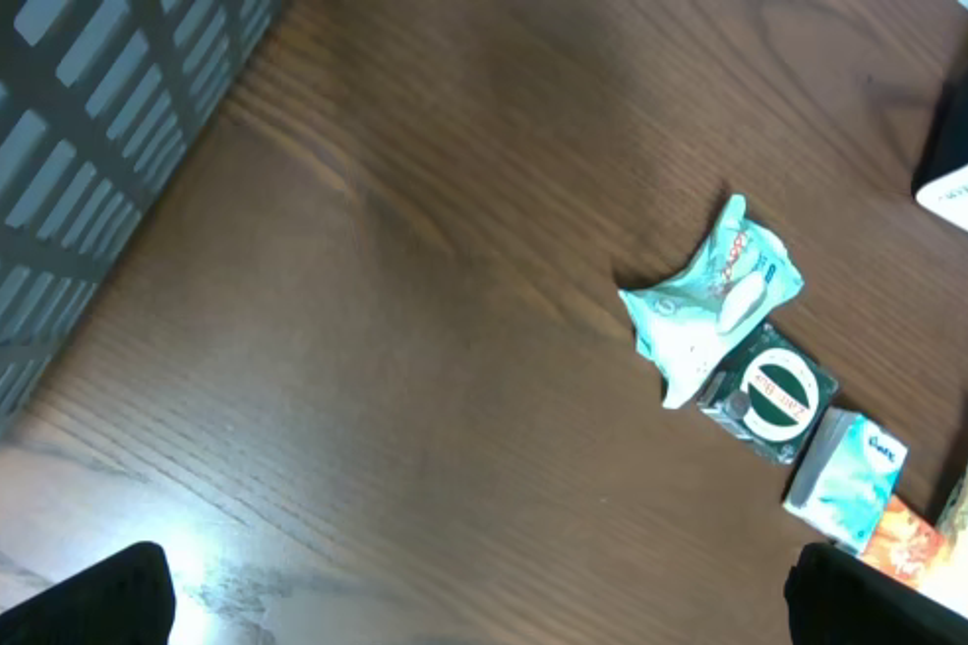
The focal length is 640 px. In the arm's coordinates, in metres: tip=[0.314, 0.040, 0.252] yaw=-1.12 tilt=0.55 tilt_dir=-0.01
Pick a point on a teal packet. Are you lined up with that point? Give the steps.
Teal packet: at (699, 311)
Where the gripper would land: (344, 431)
Error right in the picture ~ 0.193 m
Error up in the picture ~ 0.070 m
Picture right, in the arm's axes = (cos(yaw), sin(yaw)) = (cos(-1.12), sin(-1.12)) = (0.436, -0.900)
Picture up, in the arm's axes = (-sin(yaw), cos(yaw)) = (0.900, 0.436)
Move = error right * picture right + error up * picture up = 0.193 * (0.436, -0.900) + 0.070 * (0.900, 0.436) = (0.147, -0.143) m
New position = tip + move = (0.314, 0.040) + (0.147, -0.143) = (0.461, -0.103) m
Distance to move = sqrt(0.147**2 + (-0.143)**2) = 0.205 m
Lined up (within 0.02 m)? 0.205 >= 0.02, so no
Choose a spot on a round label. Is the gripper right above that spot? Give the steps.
Round label: at (778, 380)
Where the gripper would land: (344, 431)
Error right in the picture ~ 0.252 m
Error up in the picture ~ 0.031 m
Picture right, in the arm's axes = (cos(yaw), sin(yaw)) = (cos(-1.12), sin(-1.12)) = (0.436, -0.900)
Picture up, in the arm's axes = (-sin(yaw), cos(yaw)) = (0.900, 0.436)
Move = error right * picture right + error up * picture up = 0.252 * (0.436, -0.900) + 0.031 * (0.900, 0.436) = (0.138, -0.213) m
New position = tip + move = (0.314, 0.040) + (0.138, -0.213) = (0.452, -0.173) m
Distance to move = sqrt(0.138**2 + (-0.213)**2) = 0.254 m
Lined up (within 0.02 m)? 0.254 >= 0.02, so no
